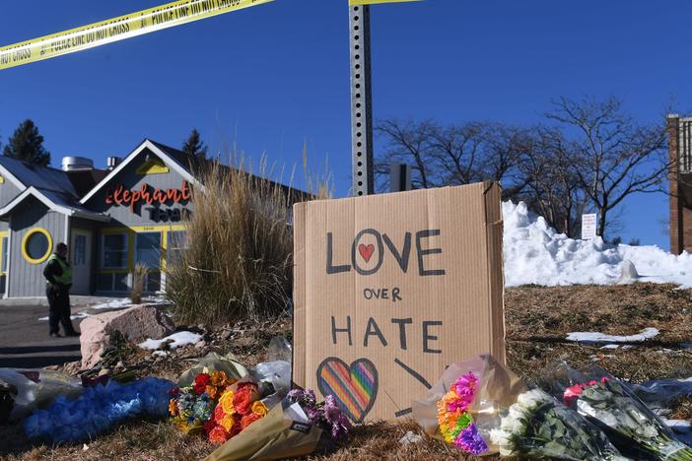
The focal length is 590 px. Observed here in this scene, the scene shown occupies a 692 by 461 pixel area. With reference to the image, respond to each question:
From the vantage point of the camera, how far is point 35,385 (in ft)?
11.9

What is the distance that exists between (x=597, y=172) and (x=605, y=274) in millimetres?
14901

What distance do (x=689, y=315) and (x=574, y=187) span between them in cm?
2196

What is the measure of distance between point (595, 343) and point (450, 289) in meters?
2.55

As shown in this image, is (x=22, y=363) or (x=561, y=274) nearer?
(x=22, y=363)

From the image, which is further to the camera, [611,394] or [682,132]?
[682,132]

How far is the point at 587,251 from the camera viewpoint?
1345 centimetres

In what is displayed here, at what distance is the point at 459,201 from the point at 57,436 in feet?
8.18

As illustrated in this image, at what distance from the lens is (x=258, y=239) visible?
682 cm

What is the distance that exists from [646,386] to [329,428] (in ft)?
5.89

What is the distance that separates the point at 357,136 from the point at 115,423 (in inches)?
83.2

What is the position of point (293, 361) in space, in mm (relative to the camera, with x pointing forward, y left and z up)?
(3303, 296, -734)

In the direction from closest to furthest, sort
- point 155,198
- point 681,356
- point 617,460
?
point 617,460 < point 681,356 < point 155,198

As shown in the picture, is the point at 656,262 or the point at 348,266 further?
the point at 656,262

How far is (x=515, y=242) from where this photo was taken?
46.9ft

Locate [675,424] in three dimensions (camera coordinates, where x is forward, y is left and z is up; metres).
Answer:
(2.69, -1.51, -0.89)

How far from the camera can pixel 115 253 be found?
68.3ft

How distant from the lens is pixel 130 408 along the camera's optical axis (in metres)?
3.37

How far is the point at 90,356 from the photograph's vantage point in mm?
5941

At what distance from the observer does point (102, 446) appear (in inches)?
119

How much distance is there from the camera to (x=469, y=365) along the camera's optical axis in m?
2.60

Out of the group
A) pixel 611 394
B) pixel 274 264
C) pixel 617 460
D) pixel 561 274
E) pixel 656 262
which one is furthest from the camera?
pixel 656 262

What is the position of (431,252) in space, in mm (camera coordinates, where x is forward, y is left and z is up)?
(2939, -426, -111)
